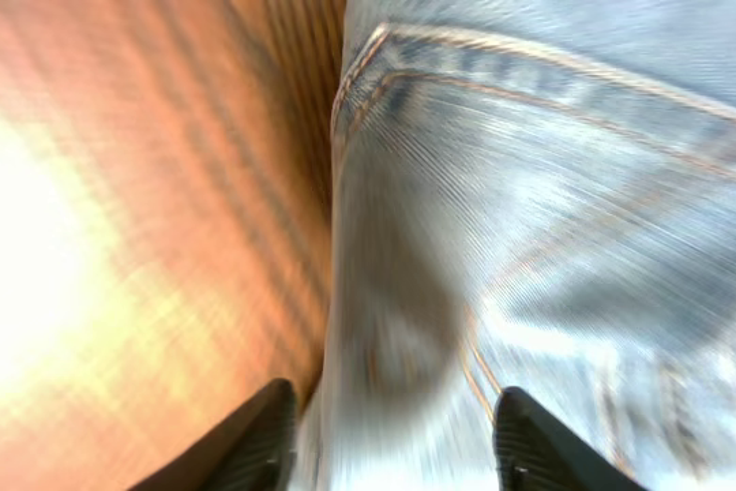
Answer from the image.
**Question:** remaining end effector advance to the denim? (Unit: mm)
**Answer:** 86 mm

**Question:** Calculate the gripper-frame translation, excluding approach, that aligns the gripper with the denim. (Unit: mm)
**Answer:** right: 69 mm, up: 21 mm

